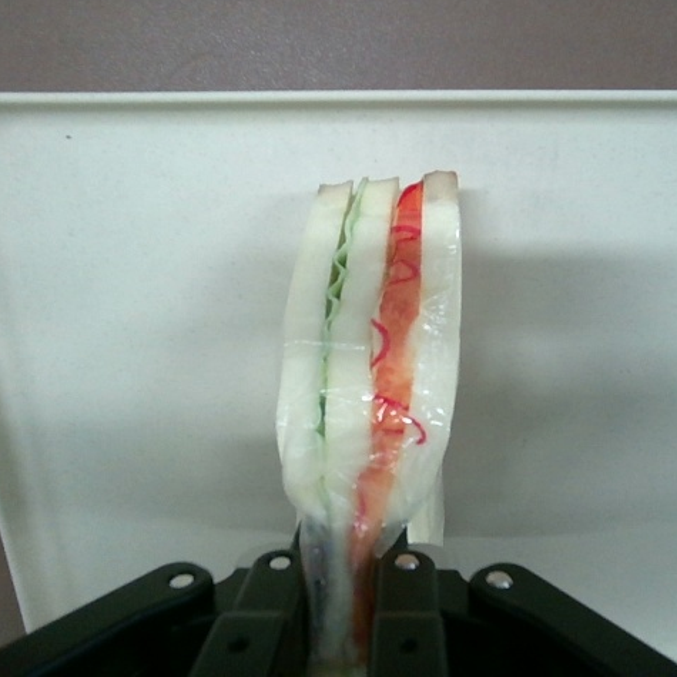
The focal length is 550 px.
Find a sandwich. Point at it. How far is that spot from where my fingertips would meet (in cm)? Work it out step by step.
Where the fingertips would meet: pixel (360, 519), depth ≈ 16.3 cm
Sandwich: pixel (371, 378), depth ≈ 13.4 cm
Forward = object depth - fingertip depth = 13.4 - 16.3 = -2.9 cm
Right of the fingertips ≈ 0.5 cm
Down from the fingertips ≈ -4.4 cm
Straight-line distance = sqrt(forward^2 + right^2 + down^2) = sqrt((-2.9)^2 + 0.5^2 + (-4.4)^2) = 5.3 cm
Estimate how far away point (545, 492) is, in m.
0.246
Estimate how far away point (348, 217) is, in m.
0.162
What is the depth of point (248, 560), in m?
0.252
